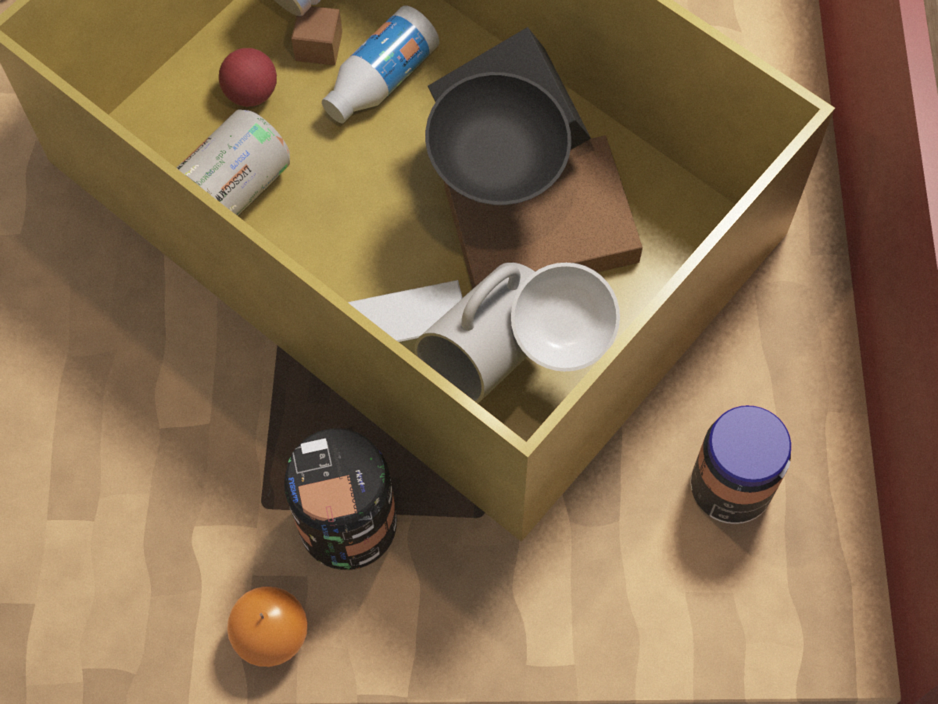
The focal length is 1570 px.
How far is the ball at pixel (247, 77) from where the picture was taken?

~1.51 m

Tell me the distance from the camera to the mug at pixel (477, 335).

~1.32 m

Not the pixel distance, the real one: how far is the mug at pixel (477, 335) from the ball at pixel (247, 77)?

~0.38 m

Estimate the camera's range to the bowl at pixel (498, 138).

~1.40 m

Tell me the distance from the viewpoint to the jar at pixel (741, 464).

~1.29 m

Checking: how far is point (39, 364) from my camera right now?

~1.45 m

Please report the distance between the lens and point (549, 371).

~1.44 m

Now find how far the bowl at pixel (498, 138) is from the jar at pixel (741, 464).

~0.36 m

